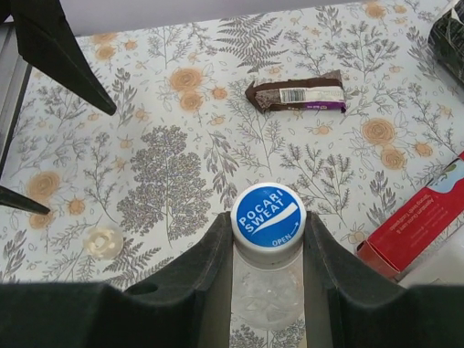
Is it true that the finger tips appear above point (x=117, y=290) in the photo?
yes
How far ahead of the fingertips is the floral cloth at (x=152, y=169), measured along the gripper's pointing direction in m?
0.196
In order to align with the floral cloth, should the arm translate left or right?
left
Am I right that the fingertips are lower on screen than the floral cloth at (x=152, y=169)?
yes
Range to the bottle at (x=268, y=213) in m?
0.133
